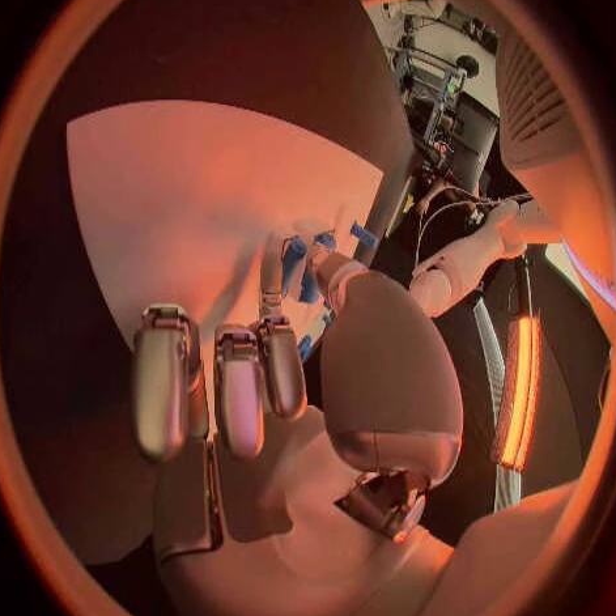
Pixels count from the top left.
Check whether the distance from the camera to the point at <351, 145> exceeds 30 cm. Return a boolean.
False
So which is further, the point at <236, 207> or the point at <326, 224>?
The point at <326, 224>
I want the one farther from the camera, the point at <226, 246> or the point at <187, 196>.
The point at <226, 246>
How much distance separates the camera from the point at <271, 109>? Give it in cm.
7.6 cm
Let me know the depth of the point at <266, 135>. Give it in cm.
8.4 cm
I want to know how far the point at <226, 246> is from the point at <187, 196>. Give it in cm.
3.9 cm
